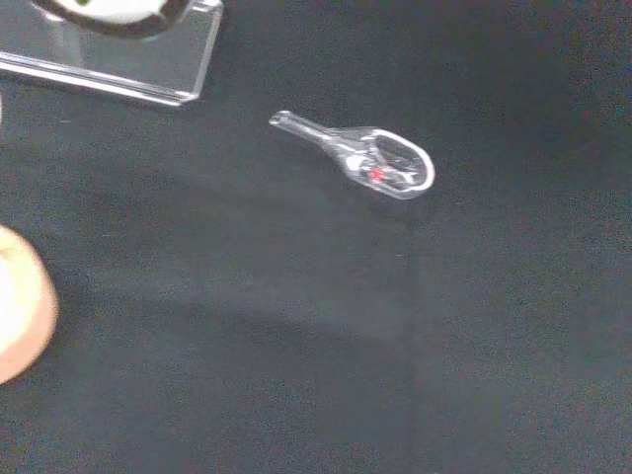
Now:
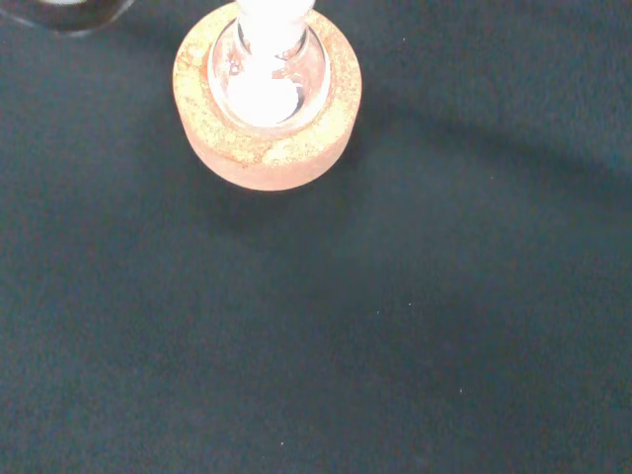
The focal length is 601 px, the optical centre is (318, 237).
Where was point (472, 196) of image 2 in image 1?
[166, 375]
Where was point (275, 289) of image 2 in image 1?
out of view
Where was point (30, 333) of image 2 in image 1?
out of view
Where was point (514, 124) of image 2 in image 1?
[207, 303]
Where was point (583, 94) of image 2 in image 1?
[268, 269]
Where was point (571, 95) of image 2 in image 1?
[257, 271]
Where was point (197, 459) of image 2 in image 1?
out of view
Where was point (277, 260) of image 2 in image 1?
out of view
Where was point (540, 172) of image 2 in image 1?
[231, 343]
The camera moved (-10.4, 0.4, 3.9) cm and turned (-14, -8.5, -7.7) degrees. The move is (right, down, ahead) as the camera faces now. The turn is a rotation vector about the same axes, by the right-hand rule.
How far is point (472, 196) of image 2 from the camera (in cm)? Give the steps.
Same point in image 1: (166, 375)
Lens distortion: small
Corrected for the turn = (166, 375) rotated by (14, 8.5, 7.7) degrees = (254, 210)
Shift in x = 254 - 472 = -218 px
Pixels from centre = 254 - 318 = -64 px
Depth = (focal length * move right - pixels from centre * move ahead) / shift = (601 * (-10.4) - (-64) * 3.9) / (-218) = (-6250.4 - (-249.6)) / (-218) = -6000.8 / (-218) = 27.5 cm
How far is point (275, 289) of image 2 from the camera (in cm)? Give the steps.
Same point in image 1: out of view, so can't triangulate
Depth: about 25.9 cm
